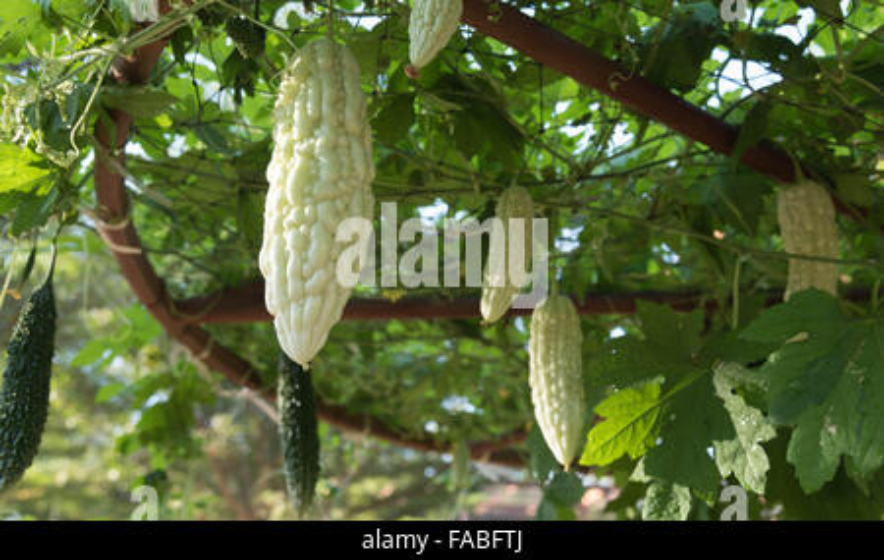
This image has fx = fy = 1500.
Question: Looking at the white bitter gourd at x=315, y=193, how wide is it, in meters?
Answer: roughly 0.070 m

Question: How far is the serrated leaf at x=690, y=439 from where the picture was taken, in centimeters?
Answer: Around 141.3 cm.

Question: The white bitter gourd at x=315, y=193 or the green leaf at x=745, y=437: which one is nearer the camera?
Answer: Closer: the white bitter gourd

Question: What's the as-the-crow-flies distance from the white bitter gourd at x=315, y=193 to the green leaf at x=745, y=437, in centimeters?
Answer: Around 59.4 cm, point to point.

